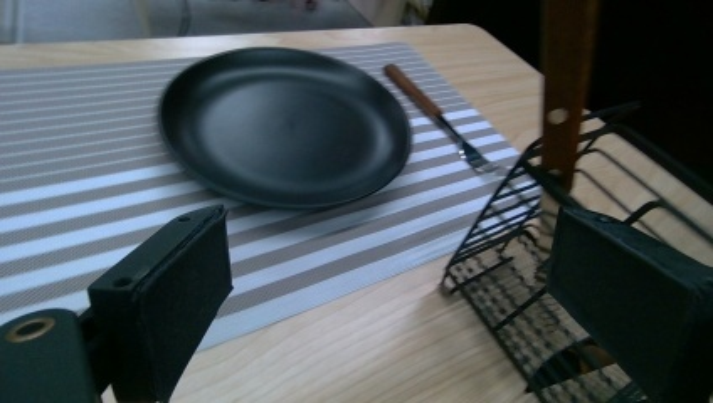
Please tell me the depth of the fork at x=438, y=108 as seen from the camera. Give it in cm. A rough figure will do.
40

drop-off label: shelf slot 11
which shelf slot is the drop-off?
The drop-off is shelf slot 11.

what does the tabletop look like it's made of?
Light wood or wood laminate

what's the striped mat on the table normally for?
It goes under dishes and cutlery to protect the table.

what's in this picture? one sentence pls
A gripper's view of a table with a dark round plate and a brown-handled utensil on a striped placemat, next to a black wire basket.

